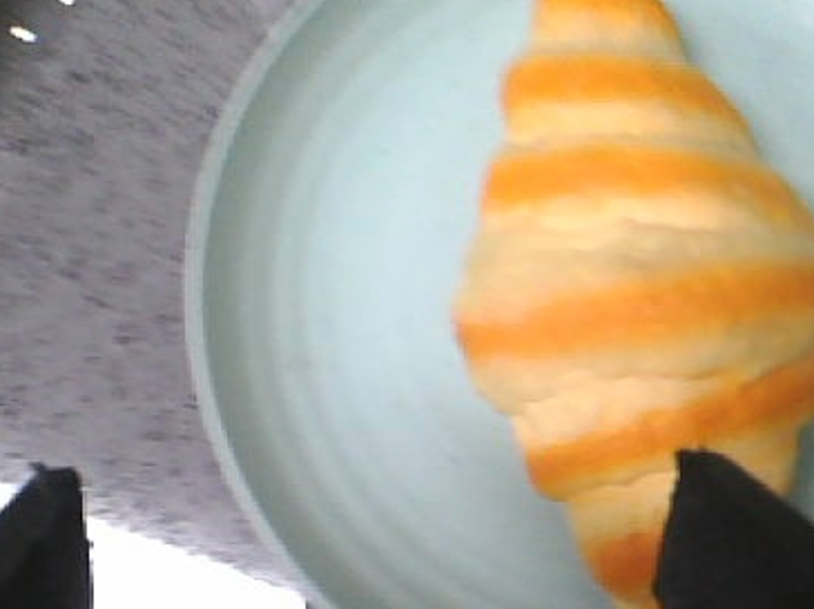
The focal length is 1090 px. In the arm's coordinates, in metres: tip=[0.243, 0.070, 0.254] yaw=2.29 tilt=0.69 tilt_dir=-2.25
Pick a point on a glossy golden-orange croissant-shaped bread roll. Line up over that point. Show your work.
Glossy golden-orange croissant-shaped bread roll: at (654, 304)
Where the gripper would land: (478, 570)
Gap right in the image ~ 0.039 m
Gap up in the image ~ 0.048 m
Image right, in the arm's axes = (cos(yaw), sin(yaw)) = (cos(2.29), sin(2.29)) = (-0.659, 0.752)
Image up, in the arm's axes = (-sin(yaw), cos(yaw)) = (-0.752, -0.659)
Move = gap right * image right + gap up * image up = 0.039 * (-0.659, 0.752) + 0.048 * (-0.752, -0.659) = (-0.062, -0.002) m
Target = tip + move = (0.243, 0.070) + (-0.062, -0.002) = (0.181, 0.068) m
Length of the move = sqrt((-0.062)**2 + (-0.002)**2) = 0.062 m
Lined up already (within 0.02 m)? 0.062 >= 0.02, so no
